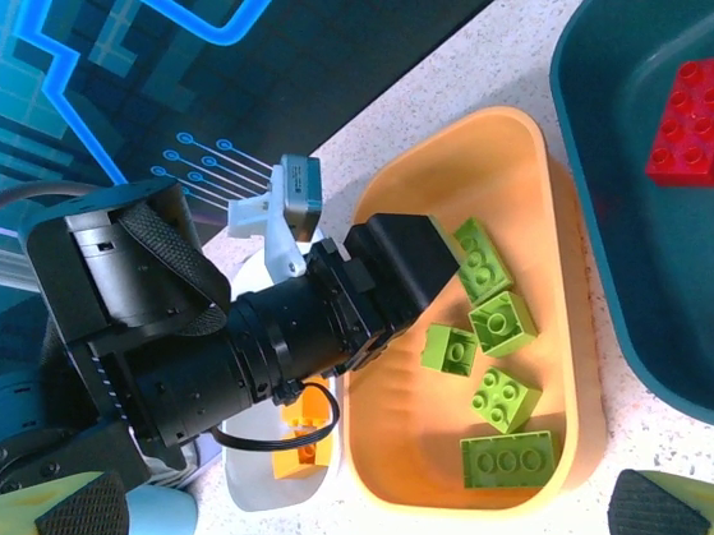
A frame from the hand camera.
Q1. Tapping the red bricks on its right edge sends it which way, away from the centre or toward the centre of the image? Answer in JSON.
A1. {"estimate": "toward the centre"}

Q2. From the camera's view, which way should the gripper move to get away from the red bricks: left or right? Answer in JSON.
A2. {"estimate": "left"}

